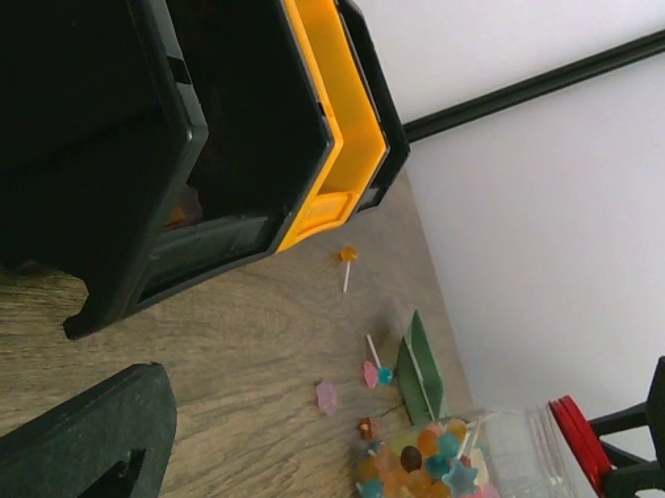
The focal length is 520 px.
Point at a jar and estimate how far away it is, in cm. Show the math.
Position in the image: (479, 463)
Opposite edges: (357, 471), (563, 460)
Apparent span = √((563 − 357)² + (471 − 460)²) = 206 px
Actual span ≈ 12.8 cm
Depth = focal length × actual span / apparent span = 520 × 12.8 / 206 = 32.3 cm
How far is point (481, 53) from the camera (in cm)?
78.9
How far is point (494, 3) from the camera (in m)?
0.678
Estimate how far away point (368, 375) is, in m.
0.404
